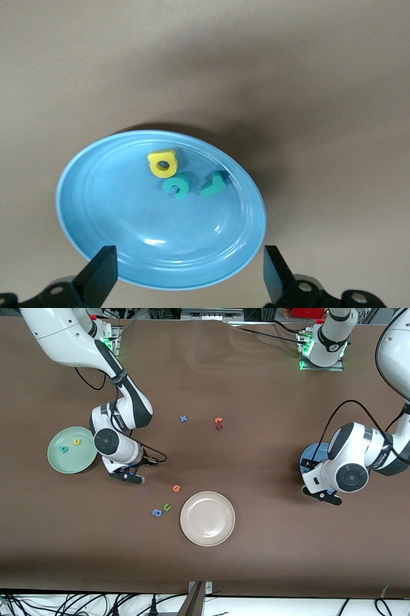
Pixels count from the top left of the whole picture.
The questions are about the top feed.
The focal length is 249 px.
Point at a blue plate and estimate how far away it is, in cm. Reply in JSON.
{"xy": [160, 251], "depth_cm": 27.8}
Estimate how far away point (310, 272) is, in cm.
29.7
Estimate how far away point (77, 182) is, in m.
0.226
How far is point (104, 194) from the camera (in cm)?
24.3
